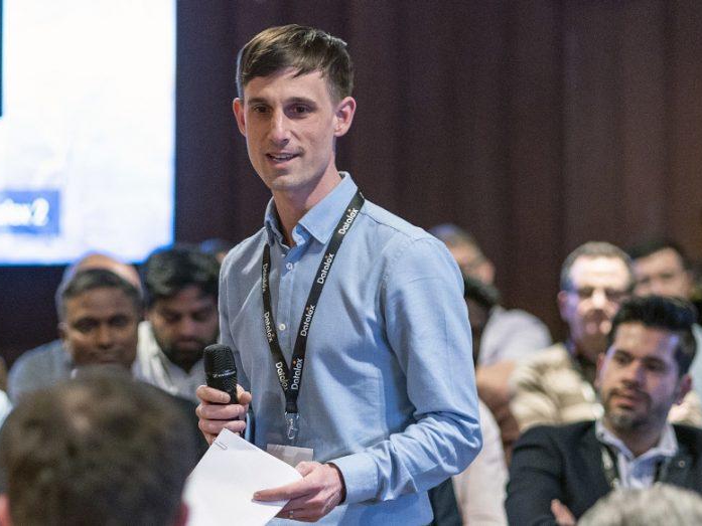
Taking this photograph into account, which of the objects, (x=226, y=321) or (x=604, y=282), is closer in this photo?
(x=226, y=321)

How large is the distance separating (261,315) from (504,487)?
3249 millimetres

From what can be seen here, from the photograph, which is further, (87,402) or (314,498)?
(314,498)

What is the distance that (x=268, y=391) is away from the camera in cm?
366

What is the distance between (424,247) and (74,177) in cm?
662

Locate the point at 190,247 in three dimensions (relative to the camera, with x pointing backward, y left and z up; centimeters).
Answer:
(-814, 59, 6)

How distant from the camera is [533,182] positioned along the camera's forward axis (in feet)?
38.5

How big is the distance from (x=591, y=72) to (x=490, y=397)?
3798mm

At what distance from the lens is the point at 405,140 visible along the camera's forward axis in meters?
11.4

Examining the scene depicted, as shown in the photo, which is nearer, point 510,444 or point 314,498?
point 314,498

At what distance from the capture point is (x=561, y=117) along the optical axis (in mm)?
11650

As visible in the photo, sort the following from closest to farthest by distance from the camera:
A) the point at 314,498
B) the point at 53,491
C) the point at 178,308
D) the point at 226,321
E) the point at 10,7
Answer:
the point at 53,491
the point at 314,498
the point at 226,321
the point at 178,308
the point at 10,7

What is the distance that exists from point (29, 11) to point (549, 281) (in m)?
3.47

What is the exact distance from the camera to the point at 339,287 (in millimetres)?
3586

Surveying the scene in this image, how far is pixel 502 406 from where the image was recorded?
27.0 ft

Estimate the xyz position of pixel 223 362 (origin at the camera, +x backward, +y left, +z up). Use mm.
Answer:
(-3459, 199, -156)

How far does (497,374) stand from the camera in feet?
28.3

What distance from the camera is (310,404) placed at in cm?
354

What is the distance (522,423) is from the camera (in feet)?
25.7

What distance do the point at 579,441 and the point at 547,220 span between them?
5683 mm

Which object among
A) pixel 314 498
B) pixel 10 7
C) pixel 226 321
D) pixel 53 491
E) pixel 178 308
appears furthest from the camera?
pixel 10 7

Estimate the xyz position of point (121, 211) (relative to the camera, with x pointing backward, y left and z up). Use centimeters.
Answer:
(-1019, 106, 24)

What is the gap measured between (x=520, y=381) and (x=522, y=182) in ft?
12.5
